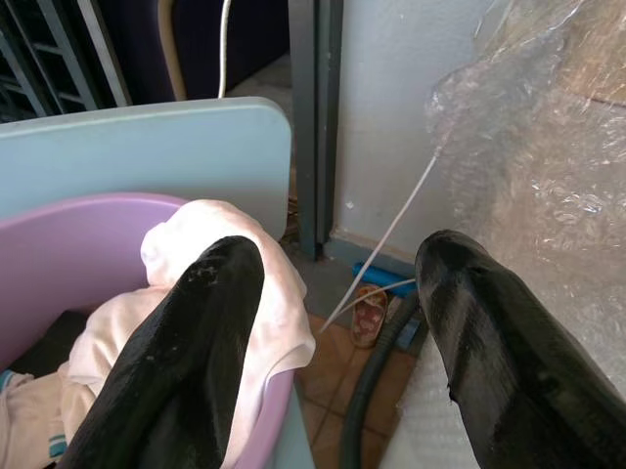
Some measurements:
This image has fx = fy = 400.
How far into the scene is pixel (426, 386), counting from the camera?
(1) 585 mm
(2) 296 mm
2
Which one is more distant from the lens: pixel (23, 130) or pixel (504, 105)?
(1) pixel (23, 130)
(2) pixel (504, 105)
1
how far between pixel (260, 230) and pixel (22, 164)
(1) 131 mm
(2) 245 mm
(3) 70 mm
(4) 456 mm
2
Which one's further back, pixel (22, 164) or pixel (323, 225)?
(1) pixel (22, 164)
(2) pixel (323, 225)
2
